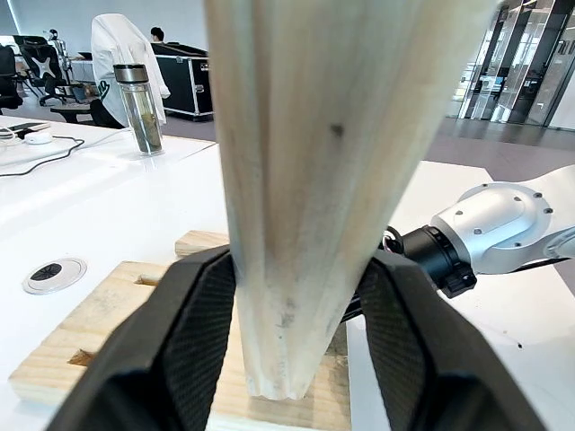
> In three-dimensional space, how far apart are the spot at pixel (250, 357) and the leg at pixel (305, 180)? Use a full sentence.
The spot at pixel (250, 357) and the leg at pixel (305, 180) are 3.9 in apart.
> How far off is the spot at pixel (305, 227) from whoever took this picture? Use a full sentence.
From the viewpoint of this photo, the spot at pixel (305, 227) is 2.6 in away.
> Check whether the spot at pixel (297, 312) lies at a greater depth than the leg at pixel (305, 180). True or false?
true
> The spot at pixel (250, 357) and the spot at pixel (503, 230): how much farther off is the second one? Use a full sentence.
The range offset of the spot at pixel (503, 230) beyond the spot at pixel (250, 357) is 2.5 in.
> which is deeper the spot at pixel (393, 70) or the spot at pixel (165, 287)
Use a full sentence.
Between the spot at pixel (393, 70) and the spot at pixel (165, 287), the greater distance from the camera belongs to the spot at pixel (165, 287).
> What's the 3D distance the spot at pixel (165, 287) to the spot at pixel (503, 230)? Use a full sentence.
A straight line from the spot at pixel (165, 287) to the spot at pixel (503, 230) would be 8.6 in long.
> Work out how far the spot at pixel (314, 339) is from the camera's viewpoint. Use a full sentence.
From the lens, the spot at pixel (314, 339) is about 4.3 in away.
